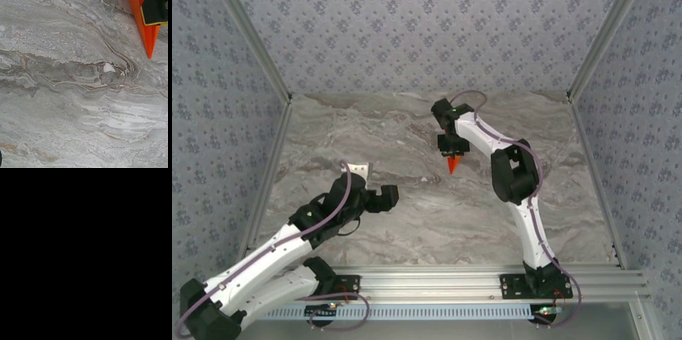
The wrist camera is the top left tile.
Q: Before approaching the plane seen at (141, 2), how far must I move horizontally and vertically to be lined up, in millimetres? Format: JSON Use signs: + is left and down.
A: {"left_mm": -96, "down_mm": -59}
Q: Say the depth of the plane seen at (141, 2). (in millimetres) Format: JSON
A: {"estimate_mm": 341}
